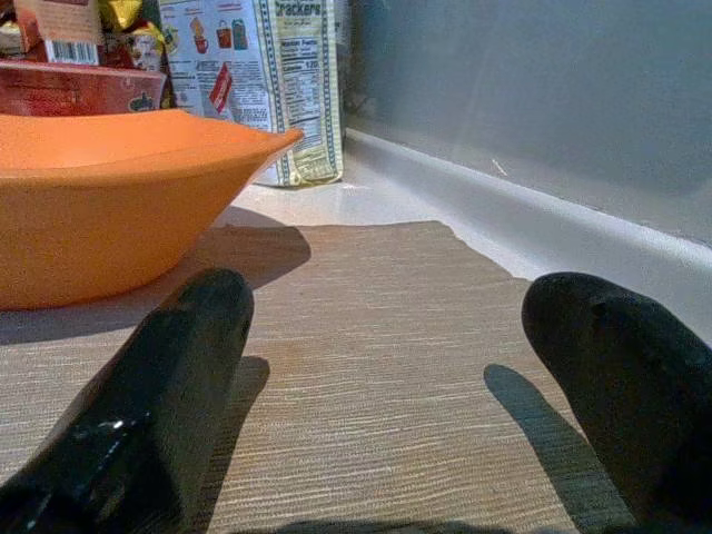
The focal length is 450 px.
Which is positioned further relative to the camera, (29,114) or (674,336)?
(29,114)

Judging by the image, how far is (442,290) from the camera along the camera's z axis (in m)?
0.191

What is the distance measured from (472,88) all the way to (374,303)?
18.3 centimetres

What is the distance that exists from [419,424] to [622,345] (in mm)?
56

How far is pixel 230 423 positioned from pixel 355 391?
0.112 ft

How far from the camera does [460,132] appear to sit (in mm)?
309

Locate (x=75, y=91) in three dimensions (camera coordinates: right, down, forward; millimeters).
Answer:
(-169, -104, 270)

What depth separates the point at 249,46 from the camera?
326 millimetres

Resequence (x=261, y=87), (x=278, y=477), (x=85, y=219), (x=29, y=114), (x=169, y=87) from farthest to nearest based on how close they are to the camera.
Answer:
1. (x=169, y=87)
2. (x=261, y=87)
3. (x=29, y=114)
4. (x=85, y=219)
5. (x=278, y=477)

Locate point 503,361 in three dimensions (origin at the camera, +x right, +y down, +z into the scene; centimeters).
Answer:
(4.7, 3.1, 14.2)

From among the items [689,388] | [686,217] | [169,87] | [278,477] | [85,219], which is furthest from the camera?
[169,87]

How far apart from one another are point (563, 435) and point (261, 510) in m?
0.074

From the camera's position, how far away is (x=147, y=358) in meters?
0.066

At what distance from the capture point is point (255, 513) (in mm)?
87

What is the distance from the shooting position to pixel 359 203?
34.0cm

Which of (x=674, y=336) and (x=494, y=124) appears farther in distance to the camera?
(x=494, y=124)

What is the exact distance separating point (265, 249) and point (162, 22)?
0.268m

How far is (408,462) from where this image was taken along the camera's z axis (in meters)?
0.101

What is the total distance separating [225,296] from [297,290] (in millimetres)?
97

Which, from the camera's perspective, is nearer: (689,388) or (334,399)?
(689,388)

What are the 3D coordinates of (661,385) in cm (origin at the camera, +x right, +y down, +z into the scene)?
(4.4, 1.7, 6.4)

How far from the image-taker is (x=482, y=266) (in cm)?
22.1

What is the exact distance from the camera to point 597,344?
7.8 cm
